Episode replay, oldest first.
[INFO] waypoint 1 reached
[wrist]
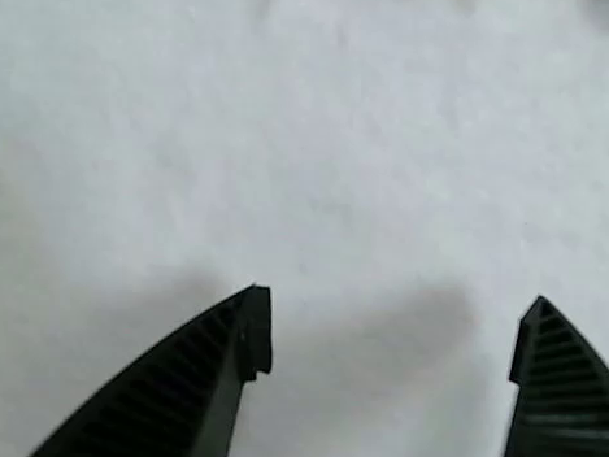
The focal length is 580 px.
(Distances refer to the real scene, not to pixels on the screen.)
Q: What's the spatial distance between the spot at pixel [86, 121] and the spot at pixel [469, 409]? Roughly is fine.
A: 128 mm
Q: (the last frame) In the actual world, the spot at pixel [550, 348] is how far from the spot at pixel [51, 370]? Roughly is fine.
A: 123 mm
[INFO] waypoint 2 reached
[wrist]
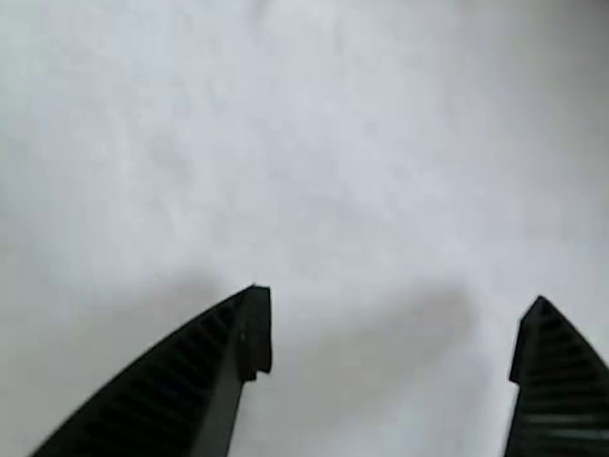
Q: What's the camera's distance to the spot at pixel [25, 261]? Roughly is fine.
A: 159 mm
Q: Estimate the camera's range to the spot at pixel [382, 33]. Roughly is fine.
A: 158 mm
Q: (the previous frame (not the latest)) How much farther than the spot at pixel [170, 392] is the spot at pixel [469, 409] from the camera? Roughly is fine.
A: 50 mm
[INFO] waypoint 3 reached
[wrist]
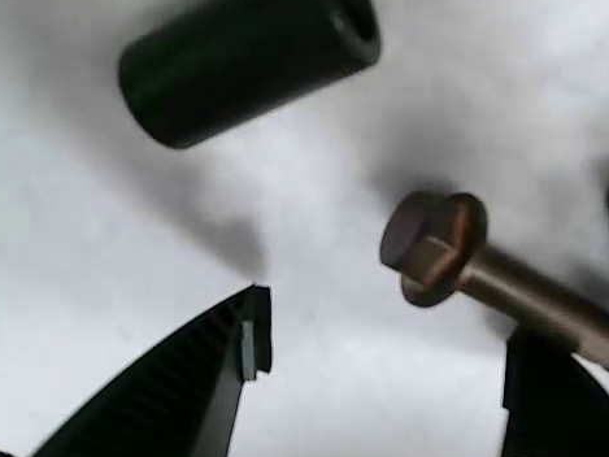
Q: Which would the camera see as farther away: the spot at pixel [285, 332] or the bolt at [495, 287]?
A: the spot at pixel [285, 332]
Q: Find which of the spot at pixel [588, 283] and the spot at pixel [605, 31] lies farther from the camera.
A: the spot at pixel [588, 283]
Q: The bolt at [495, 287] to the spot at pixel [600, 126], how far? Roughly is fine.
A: 36 mm
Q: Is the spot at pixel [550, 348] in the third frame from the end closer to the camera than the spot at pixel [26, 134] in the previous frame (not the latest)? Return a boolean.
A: true
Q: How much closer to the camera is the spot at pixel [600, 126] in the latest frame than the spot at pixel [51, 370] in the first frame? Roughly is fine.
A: 51 mm
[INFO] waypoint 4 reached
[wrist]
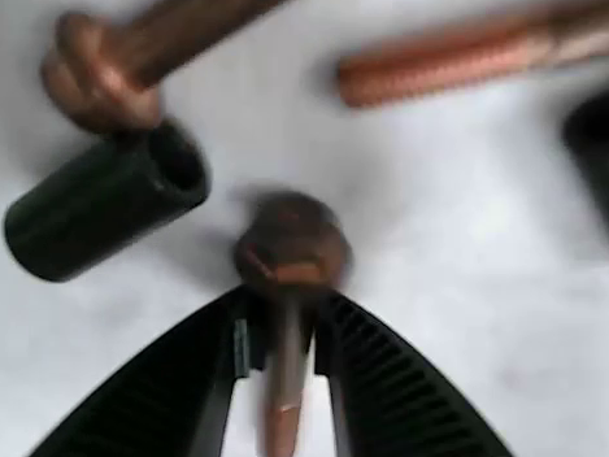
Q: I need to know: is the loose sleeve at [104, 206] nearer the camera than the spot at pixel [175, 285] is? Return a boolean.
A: true
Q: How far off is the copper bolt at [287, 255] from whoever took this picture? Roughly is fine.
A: 112 mm
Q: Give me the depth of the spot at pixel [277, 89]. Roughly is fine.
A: 102 mm
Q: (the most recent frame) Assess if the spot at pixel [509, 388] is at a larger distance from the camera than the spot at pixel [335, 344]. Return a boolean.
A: true
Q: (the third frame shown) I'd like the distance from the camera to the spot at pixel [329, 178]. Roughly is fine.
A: 125 mm
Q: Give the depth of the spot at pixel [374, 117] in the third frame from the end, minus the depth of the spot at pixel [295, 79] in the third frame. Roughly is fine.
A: 56 mm
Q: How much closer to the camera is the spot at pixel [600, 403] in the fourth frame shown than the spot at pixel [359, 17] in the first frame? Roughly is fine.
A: 32 mm
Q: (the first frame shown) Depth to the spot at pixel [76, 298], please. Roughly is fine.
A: 157 mm
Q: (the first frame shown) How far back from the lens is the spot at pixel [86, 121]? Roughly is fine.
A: 163 mm
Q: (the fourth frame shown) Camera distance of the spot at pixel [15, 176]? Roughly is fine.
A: 120 mm
